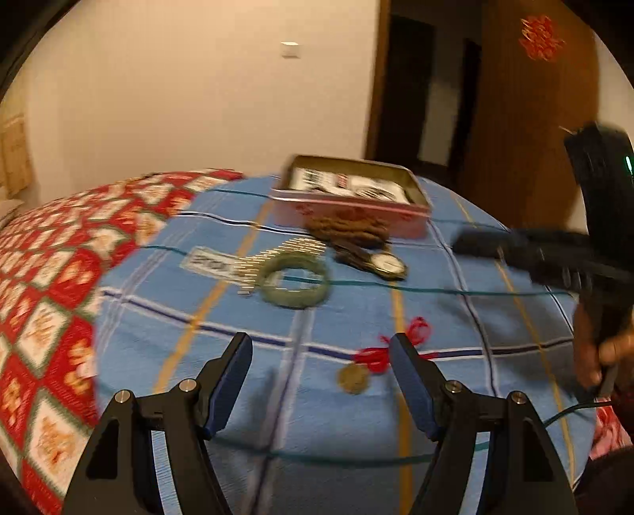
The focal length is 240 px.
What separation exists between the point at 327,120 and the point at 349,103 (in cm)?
16.2

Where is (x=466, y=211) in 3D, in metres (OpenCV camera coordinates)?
(0.260, -0.108, 0.366)

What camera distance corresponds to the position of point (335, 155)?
1.326 m

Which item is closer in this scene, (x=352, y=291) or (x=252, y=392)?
(x=252, y=392)

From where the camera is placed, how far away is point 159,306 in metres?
0.172

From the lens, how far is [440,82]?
6.805ft

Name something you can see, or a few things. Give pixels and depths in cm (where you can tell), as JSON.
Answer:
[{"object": "silver chain", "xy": [249, 266]}, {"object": "brown bead string", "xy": [348, 227]}, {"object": "wooden door", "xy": [527, 119]}, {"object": "wristwatch", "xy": [386, 265], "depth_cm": 24.1}, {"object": "red patterned bedspread", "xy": [51, 297]}, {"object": "pink tin box", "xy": [352, 198], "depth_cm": 27.3}]

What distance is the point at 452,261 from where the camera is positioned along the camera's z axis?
26.4 cm

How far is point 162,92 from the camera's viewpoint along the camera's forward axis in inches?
36.43

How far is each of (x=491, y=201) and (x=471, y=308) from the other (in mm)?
1445

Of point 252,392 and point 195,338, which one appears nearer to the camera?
point 252,392

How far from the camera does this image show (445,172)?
2936 millimetres

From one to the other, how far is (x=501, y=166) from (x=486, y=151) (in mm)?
209

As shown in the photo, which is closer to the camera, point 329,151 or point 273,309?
point 273,309

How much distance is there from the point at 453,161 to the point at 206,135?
3118mm

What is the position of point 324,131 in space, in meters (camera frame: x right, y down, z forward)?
(0.029, -0.805, 1.224)

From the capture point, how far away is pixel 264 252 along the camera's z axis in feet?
0.843

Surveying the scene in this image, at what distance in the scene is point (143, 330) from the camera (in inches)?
6.08
